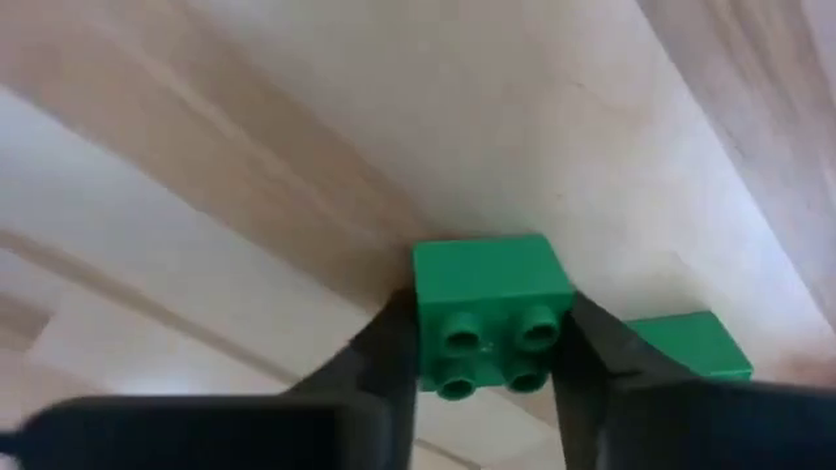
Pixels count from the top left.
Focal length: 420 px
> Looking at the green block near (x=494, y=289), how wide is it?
1.2 inches
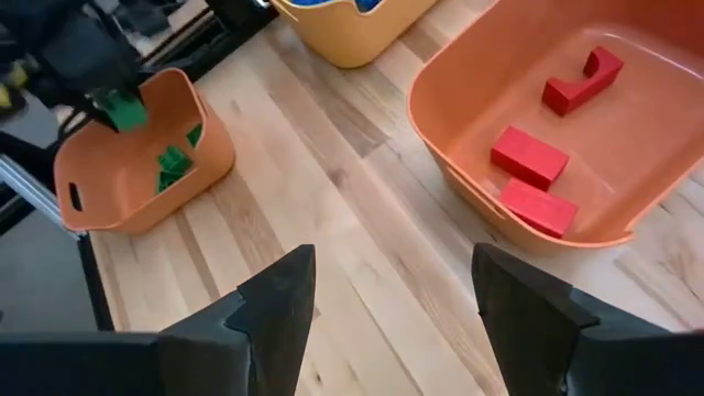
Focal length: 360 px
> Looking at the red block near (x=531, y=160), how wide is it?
1.5 inches
